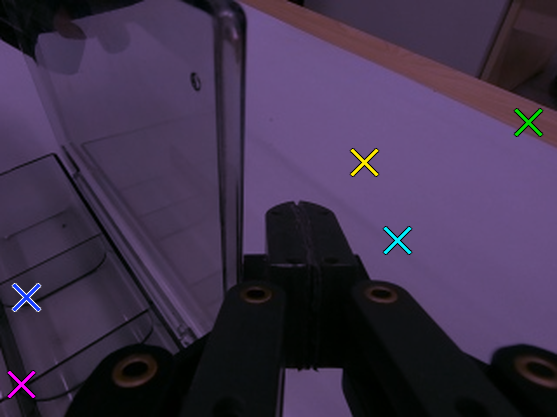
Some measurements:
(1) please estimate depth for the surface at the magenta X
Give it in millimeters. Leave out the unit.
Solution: 157
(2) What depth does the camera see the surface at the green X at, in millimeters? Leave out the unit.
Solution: 362
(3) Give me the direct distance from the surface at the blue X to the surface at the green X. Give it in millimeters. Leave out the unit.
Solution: 427
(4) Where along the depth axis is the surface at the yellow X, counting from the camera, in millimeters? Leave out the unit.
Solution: 289
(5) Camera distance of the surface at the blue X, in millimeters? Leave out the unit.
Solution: 202
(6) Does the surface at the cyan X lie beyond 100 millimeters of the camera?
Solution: Yes.
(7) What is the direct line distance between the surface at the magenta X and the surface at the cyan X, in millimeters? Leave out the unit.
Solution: 208
